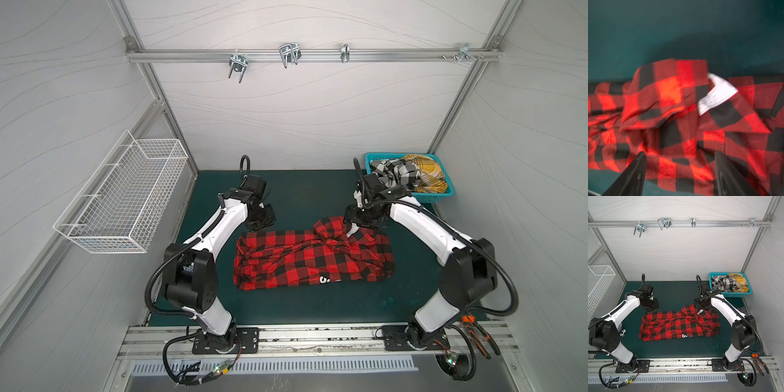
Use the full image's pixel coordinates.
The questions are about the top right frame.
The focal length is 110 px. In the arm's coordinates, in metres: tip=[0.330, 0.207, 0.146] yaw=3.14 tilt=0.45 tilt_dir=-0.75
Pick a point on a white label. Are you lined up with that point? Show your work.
White label: pixel (716, 94)
Where the gripper would land: (693, 118)
Error right in the picture ≈ 0.033 m
Error up in the picture ≈ 0.039 m
Picture right, in the arm's axes = (cos(yaw), sin(yaw)) = (cos(3.14), sin(3.14)) = (-1.000, 0.002)
Picture up, in the arm's axes = (-sin(yaw), cos(yaw)) = (-0.002, -1.000)
Move = error right × picture right + error up × picture up = 0.033 × (-1.000, 0.002) + 0.039 × (-0.002, -1.000) = (-0.033, -0.039) m
New position = tip + move = (0.330, 0.207) + (-0.033, -0.039) = (0.297, 0.168) m
Length of the move = √((-0.033)² + (-0.039)²) = 0.051 m
Lined up (within 0.02 m)? 0.051 ≥ 0.02, so no
